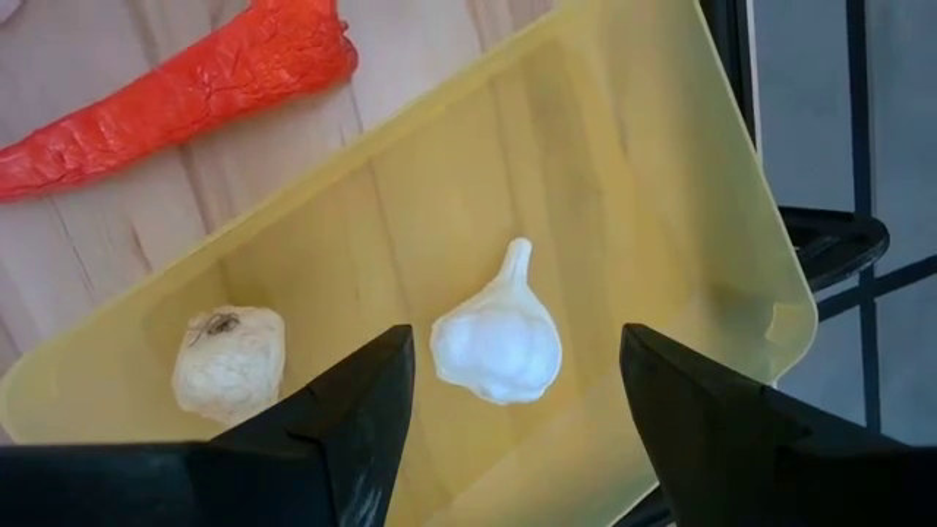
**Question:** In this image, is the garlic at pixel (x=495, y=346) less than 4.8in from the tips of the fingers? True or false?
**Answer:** true

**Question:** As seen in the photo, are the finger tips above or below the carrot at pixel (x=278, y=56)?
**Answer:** below

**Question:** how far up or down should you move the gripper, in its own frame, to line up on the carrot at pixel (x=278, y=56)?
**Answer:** up 2.6in

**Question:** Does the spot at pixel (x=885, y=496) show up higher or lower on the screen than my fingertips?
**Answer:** lower

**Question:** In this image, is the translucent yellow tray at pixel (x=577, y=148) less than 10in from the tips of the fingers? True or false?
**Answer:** true

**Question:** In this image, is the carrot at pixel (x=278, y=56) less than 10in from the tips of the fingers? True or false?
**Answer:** true

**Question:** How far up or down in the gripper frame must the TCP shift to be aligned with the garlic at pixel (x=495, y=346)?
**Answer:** down 1.5in

